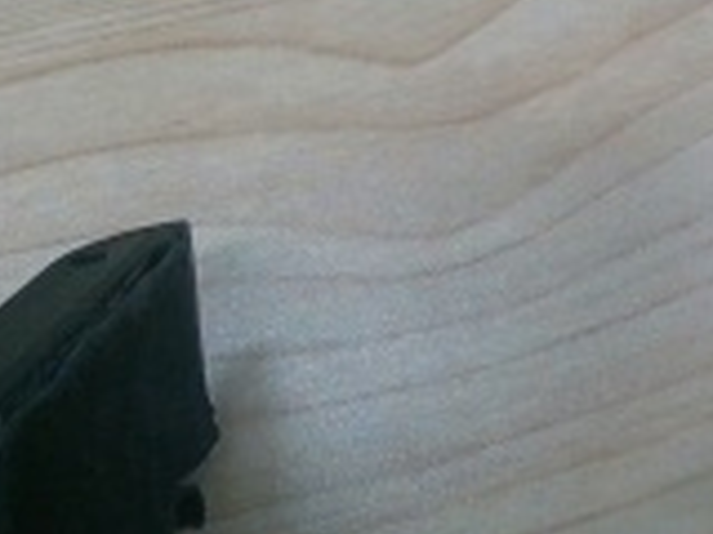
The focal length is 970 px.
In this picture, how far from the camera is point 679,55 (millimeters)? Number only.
118
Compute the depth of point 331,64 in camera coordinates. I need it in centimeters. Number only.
12.4
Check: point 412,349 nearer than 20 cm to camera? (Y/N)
Y
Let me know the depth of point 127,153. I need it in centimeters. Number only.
12.2
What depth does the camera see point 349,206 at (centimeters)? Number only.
11.5
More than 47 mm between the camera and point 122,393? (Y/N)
Y
